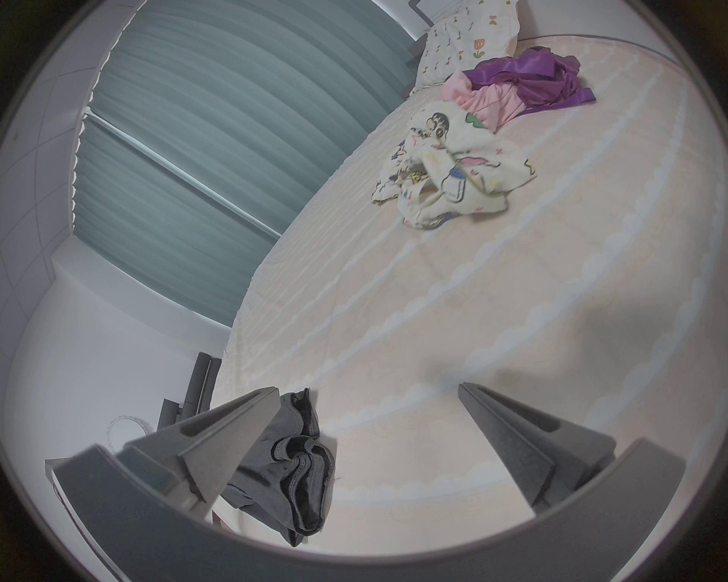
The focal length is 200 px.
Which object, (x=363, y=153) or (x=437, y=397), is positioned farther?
(x=363, y=153)

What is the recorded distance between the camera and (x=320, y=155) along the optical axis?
1.203 metres

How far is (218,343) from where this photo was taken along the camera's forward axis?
78.62 inches

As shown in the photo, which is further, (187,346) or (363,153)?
(187,346)

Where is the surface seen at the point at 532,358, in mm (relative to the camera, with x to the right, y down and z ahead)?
(113, 45, 103)

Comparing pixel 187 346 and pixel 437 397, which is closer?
pixel 437 397

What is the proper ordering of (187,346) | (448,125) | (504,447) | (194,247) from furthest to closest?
(187,346), (194,247), (448,125), (504,447)

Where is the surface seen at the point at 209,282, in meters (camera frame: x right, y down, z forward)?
(-1.619, -0.093, 1.742)

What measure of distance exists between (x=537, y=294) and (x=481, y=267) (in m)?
0.056

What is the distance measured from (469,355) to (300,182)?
1.552 m

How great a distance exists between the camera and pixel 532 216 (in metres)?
0.139

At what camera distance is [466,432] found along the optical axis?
0.110 metres

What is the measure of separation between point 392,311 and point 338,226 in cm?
33.6

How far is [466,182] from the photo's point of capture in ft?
0.451

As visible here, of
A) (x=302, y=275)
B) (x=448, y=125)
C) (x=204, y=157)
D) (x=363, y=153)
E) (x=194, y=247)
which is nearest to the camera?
(x=448, y=125)

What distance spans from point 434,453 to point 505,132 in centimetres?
40.7

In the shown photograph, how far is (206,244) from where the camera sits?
1471 mm

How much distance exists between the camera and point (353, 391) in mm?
201

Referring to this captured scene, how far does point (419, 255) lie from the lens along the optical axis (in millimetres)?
225

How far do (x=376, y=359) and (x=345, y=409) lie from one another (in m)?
0.066

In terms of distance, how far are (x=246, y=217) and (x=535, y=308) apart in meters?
1.774

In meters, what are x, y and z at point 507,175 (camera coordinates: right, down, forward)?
(0.144, -0.116, 0.151)

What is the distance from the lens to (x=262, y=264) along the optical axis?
4.248ft
